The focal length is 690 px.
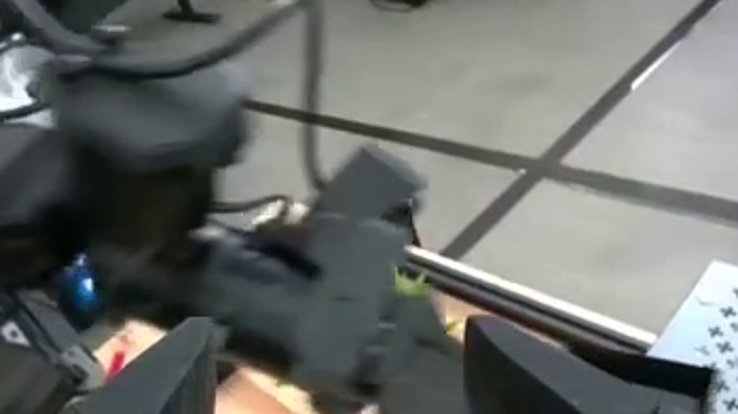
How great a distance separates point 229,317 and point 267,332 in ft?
0.057

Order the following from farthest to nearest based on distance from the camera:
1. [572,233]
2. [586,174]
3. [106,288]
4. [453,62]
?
[453,62] > [586,174] > [572,233] > [106,288]

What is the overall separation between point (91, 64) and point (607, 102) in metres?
2.364

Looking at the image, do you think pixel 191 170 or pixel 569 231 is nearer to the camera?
pixel 191 170

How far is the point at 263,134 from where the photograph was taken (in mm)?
3035

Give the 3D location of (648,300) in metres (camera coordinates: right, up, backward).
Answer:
(0.652, -0.224, -1.701)

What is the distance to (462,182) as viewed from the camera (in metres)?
2.298

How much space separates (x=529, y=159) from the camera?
2.285 meters

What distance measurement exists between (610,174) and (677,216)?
265 millimetres

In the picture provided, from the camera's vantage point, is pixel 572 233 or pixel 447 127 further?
pixel 447 127

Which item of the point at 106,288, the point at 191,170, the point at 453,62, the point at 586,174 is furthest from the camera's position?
the point at 453,62

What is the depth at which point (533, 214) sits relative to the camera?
2069 mm

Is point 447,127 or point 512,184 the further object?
point 447,127

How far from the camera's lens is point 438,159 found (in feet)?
8.000

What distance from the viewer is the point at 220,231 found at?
292mm

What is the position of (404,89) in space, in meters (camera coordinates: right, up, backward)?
(0.139, 0.486, -2.931)

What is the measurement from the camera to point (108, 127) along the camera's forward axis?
0.758 feet

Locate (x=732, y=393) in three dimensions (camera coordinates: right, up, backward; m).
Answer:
(0.176, -0.092, -0.353)

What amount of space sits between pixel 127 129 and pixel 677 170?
2046 millimetres

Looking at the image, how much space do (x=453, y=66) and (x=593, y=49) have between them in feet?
1.778

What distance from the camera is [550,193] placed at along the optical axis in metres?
2.127

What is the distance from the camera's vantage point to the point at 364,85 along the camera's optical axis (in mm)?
3064

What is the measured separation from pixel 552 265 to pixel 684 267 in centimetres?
30.5
